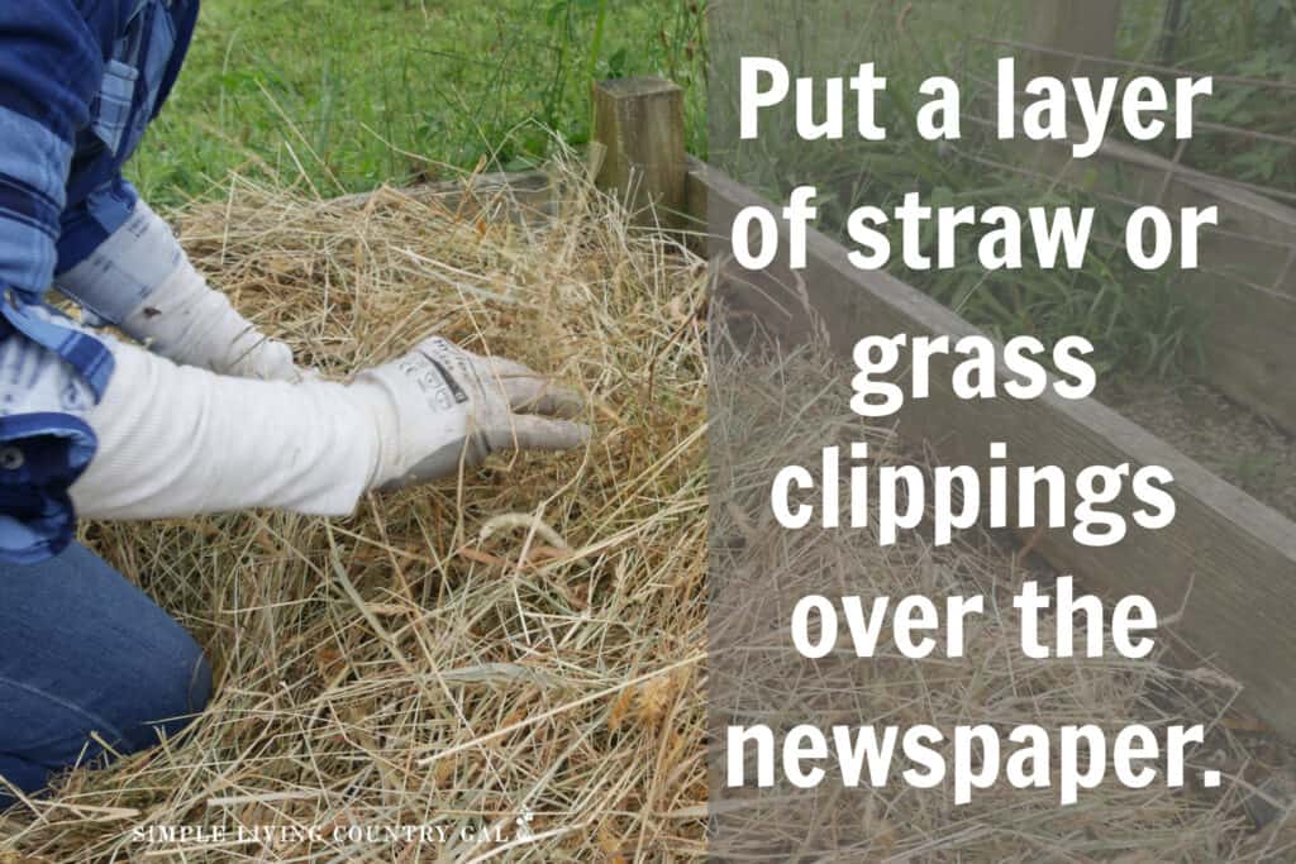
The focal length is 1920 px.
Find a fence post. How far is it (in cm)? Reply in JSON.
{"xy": [643, 147], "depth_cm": 194.2}
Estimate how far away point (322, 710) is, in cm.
145.4
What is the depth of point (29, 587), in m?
1.436
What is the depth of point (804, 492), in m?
1.668
